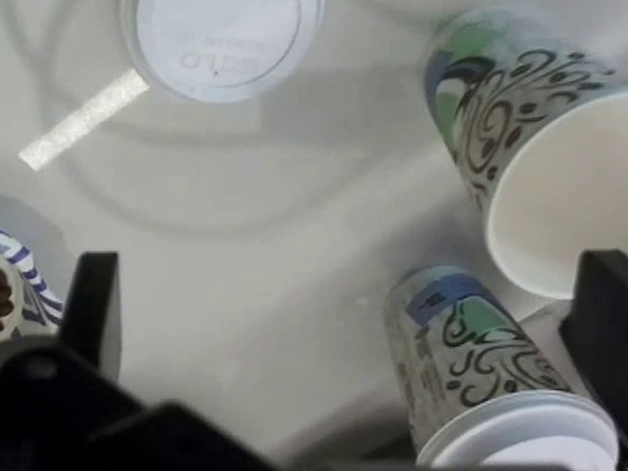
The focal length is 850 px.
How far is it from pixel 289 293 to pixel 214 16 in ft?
0.568

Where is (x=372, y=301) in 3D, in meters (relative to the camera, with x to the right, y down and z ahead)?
(0.031, 0.036, 0.482)

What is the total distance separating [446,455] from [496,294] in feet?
0.490

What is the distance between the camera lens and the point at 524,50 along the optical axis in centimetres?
35.0

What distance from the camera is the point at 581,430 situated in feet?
1.218

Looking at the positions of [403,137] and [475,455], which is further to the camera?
[403,137]

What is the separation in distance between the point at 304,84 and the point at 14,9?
134mm

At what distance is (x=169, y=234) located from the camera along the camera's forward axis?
1.384ft

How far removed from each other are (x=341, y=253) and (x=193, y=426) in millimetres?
360

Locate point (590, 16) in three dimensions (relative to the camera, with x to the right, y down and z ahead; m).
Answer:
(0.125, -0.101, 0.405)

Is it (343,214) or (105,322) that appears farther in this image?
(343,214)

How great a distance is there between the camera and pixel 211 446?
93 mm

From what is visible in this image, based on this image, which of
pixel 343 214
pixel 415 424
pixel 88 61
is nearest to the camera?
pixel 88 61

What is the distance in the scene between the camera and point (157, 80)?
0.355 meters

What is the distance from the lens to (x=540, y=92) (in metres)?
0.316

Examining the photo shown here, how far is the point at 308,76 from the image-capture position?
0.389 meters

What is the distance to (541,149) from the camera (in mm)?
309

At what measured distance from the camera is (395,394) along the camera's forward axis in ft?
1.741

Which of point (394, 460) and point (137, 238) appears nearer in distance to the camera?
point (137, 238)

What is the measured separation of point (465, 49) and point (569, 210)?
8.5cm

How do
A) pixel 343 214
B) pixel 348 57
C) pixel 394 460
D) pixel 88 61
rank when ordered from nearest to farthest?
pixel 88 61 → pixel 348 57 → pixel 343 214 → pixel 394 460

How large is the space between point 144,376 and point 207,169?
0.140 metres

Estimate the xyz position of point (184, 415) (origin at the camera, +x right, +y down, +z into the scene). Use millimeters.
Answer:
(-15, 21, 99)
